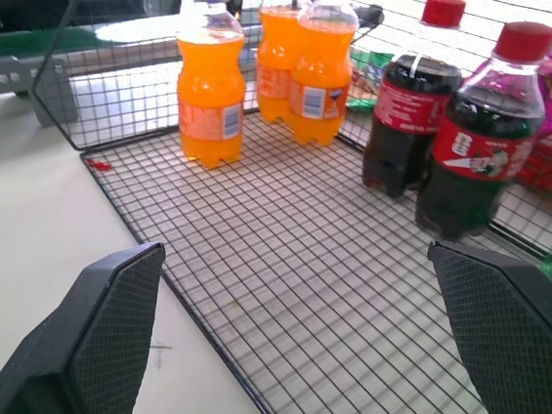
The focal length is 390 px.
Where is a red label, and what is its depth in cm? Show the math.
Position in the image: (473, 155)
Edges: (435, 143), (522, 162)
Apparent span = √((522 - 435)² + (162 - 143)²) = 89 px
Real span ≈ 5.9 cm
Distance from the camera = focal length · real span / apparent span = 390 · 5.9 / 89 = 25.9 cm
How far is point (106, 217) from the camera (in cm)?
31.9
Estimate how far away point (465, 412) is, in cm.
21.8
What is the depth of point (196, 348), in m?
0.236
